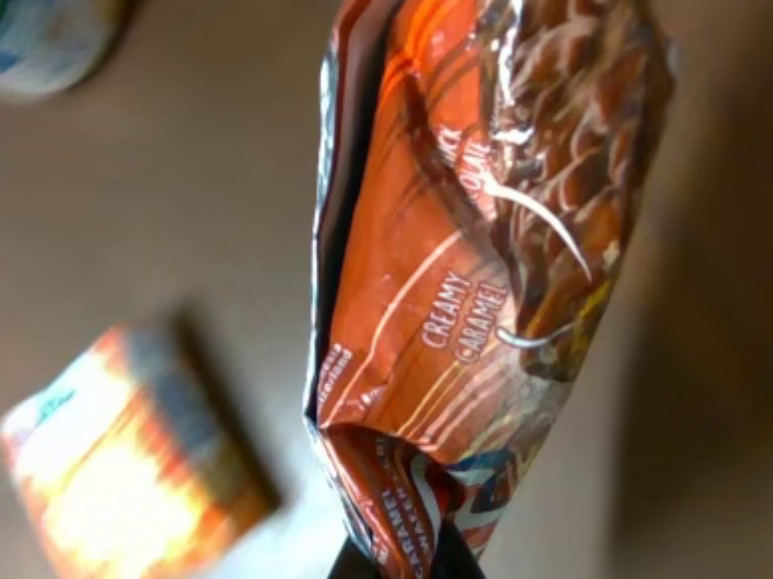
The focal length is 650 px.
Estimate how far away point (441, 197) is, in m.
0.080
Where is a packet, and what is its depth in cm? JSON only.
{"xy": [497, 84], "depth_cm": 7.8}
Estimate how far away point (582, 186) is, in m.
0.079
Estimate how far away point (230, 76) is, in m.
0.198
